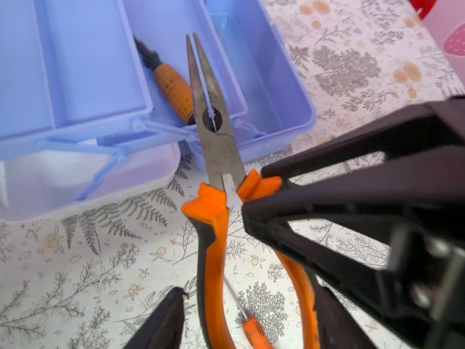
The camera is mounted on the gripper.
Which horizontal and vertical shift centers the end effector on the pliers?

0.020 m left and 0.026 m up, roughly.

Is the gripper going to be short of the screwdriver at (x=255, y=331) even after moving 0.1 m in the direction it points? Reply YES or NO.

NO

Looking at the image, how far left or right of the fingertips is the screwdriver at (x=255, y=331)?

0.006 m right, approximately.

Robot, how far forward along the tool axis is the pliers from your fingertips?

Around 0.022 m forward.

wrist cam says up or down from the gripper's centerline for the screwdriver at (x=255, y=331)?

Should be down.

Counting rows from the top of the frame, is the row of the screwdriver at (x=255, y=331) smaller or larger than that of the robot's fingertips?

The row number is larger for the screwdriver at (x=255, y=331).

